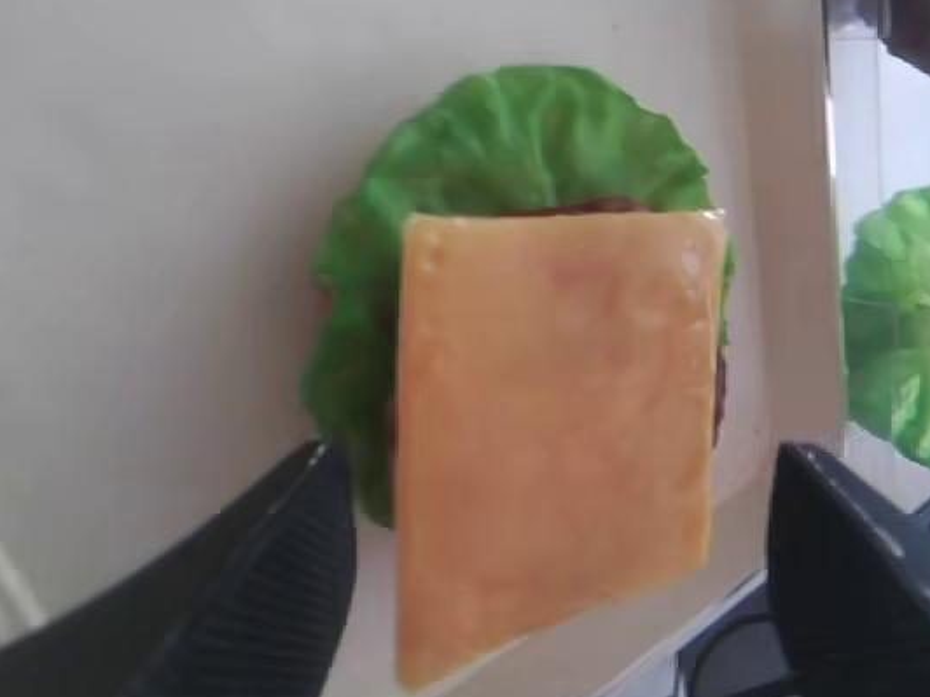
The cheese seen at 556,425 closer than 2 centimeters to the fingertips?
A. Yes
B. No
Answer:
B
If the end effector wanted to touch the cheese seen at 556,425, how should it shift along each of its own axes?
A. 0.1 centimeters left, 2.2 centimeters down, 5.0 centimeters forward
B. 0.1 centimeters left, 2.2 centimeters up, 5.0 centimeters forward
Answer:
A
